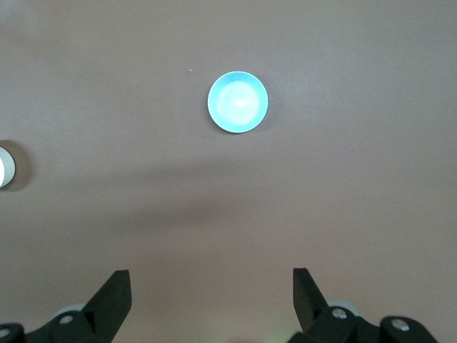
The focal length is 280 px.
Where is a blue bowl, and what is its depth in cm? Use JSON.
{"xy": [237, 102], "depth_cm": 59.1}
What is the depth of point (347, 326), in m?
0.097
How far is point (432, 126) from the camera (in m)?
0.581
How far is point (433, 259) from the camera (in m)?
0.632
